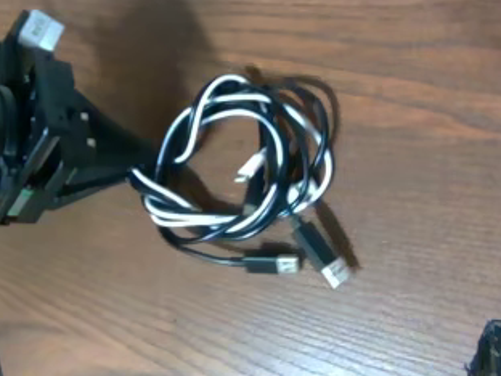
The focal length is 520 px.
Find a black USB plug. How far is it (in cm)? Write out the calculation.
Position in the image: (329, 262)
Opposite edges: (291, 219), (344, 280)
Size in pixels = √((344 - 291)² + (280 - 219)²) = 81 px
True size ≈ 4.9 cm
Distance = focal length × true size / size in pixels = 520 × 4.9 / 81 = 31.5 cm
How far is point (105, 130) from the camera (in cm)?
33.3
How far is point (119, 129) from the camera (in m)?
0.345
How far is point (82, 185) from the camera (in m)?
0.318
